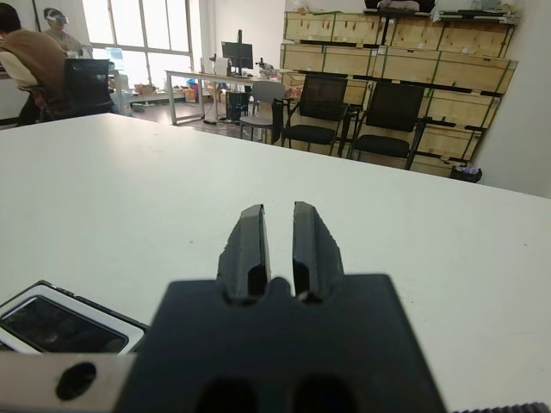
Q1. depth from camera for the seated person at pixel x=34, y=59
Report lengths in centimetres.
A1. 162.2 centimetres

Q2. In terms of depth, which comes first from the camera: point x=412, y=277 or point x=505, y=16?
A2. point x=412, y=277

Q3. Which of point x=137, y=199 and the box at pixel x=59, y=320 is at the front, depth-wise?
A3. the box at pixel x=59, y=320

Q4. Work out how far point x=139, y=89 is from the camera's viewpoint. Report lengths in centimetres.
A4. 411.3 centimetres

